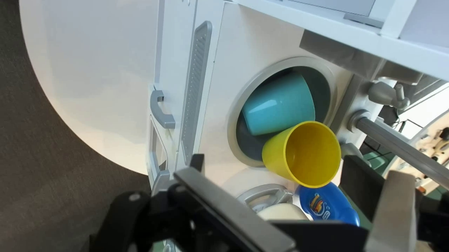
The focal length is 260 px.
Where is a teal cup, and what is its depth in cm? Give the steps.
Pixel: (278, 107)
Edges: (243, 115), (310, 94)
Size in pixels = √((310 − 243)² + (115 − 94)²) = 70 px
Physical size ≈ 8.6 cm
Depth = focal length × physical size / size in pixels = 260 × 8.6 / 70 = 31.9 cm
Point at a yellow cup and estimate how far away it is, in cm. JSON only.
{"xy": [301, 152], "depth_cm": 34.7}
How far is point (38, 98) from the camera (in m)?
1.259
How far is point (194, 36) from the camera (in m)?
0.309
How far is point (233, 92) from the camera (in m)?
0.282
